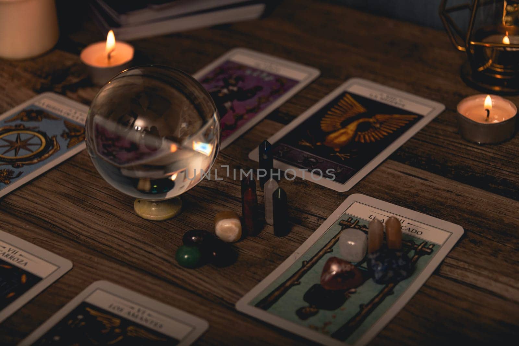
I need the actual distance from the blue patterned stone at (390,266) to the purple and pink tarot card at (250,88), not the on-screen one. Reply in plain English.
They're about 0.21 metres apart.
Roughly how long would you say the tarot card at (350,133) is? Reply in plain English.
It's about 0.13 metres long.
Is the breadth of the blue patterned stone at (390,266) smaller than 0.053 metres? Yes or no?
yes
Before I do anything, I need to know how wide the tarot card at (350,133) is. Reply in plain English.
Somewhere near 0.06 metres.
Not the length, the width: how wide is the red jasper stone at (340,275)? Reply in plain English.
Close to 0.02 metres.
How wide does the hand have to open to take the lit tea light candle at (486,119)? Reply in plain English.
0.04 metres
The crystal ball at (152,132) width? Reply in plain English.
0.07 metres, roughly.
